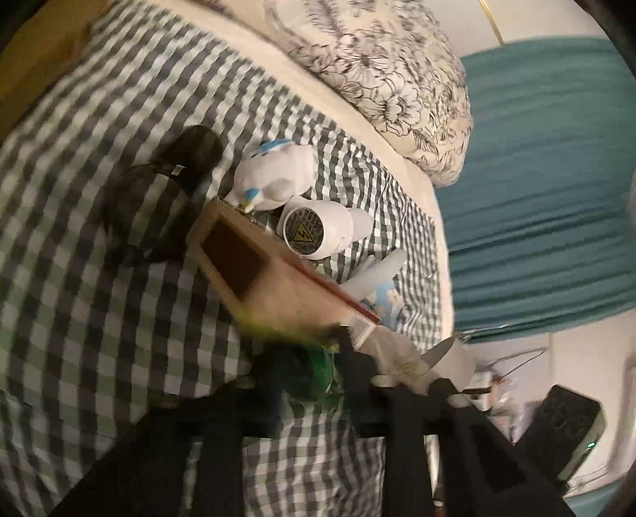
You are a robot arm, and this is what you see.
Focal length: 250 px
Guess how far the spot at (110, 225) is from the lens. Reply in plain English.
The spot at (110, 225) sits 9.9 centimetres from the camera.
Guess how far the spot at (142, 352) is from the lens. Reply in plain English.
The spot at (142, 352) sits 9.8 centimetres from the camera.
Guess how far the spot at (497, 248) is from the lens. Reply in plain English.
The spot at (497, 248) sits 175.9 centimetres from the camera.
